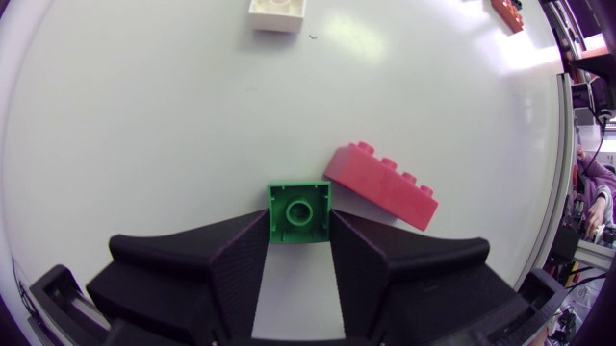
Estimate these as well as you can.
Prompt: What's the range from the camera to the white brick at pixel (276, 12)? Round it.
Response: 10 centimeters

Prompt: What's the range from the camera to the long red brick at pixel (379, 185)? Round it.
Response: 10 centimeters

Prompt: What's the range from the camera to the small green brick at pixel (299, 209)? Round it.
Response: 10 centimeters

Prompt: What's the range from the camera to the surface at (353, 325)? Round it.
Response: 6 centimeters

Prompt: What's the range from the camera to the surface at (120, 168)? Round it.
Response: 12 centimeters

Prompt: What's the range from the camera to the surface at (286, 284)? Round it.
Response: 13 centimeters

